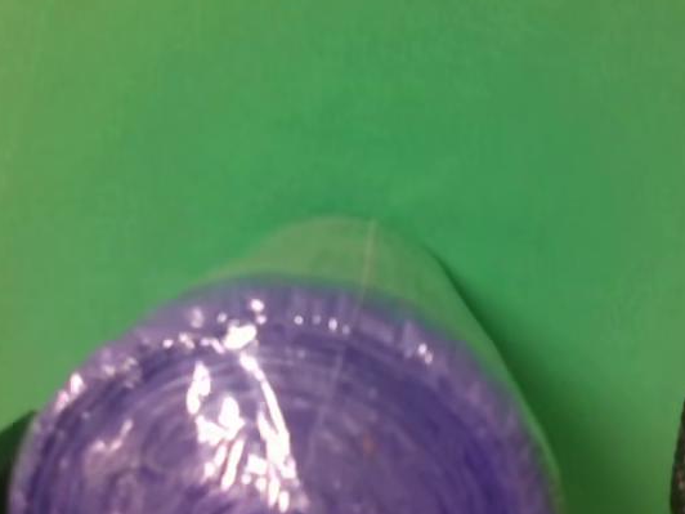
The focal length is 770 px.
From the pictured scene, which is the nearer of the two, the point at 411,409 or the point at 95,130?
the point at 411,409

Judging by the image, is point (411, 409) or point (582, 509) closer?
point (411, 409)

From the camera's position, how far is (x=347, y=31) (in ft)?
0.652

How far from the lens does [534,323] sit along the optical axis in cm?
20.2

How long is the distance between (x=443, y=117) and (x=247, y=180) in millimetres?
53

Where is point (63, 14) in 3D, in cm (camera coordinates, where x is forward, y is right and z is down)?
(20.1, -7.2, -6.3)

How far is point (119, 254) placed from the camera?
0.673 feet

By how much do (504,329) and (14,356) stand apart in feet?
0.425

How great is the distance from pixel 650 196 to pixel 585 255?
0.072 feet

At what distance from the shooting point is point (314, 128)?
7.91 inches

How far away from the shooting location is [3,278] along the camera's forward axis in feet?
0.678

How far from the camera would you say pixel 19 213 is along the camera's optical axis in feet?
0.673

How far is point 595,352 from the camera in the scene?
0.202 m

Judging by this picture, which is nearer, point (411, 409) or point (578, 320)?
point (411, 409)

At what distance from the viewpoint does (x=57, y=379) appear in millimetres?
208

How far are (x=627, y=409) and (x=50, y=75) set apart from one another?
17.3cm

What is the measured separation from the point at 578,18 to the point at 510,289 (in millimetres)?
70

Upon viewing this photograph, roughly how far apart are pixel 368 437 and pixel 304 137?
0.412ft

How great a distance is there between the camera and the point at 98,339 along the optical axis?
20.7 cm

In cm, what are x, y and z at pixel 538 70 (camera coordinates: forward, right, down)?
(19.8, 5.0, -4.8)

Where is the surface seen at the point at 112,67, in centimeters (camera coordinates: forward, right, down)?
(20.2, -6.0, -4.9)
